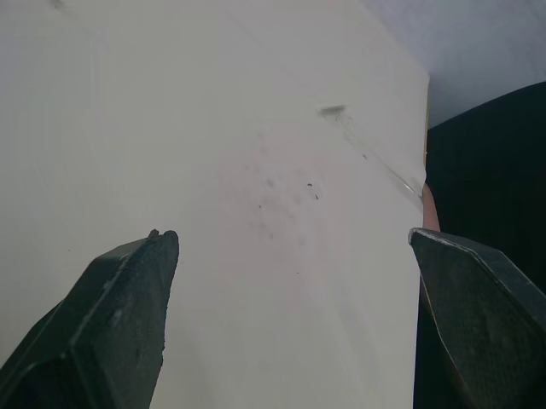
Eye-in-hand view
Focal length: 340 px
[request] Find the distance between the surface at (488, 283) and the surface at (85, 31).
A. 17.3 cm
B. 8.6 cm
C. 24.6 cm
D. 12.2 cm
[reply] C
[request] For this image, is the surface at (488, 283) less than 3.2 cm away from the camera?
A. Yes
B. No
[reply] B
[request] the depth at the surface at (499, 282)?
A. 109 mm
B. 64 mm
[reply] B
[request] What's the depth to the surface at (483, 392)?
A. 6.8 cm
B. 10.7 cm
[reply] A
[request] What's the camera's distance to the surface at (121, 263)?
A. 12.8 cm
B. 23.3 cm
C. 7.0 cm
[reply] C
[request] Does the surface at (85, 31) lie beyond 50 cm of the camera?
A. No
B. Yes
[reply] A
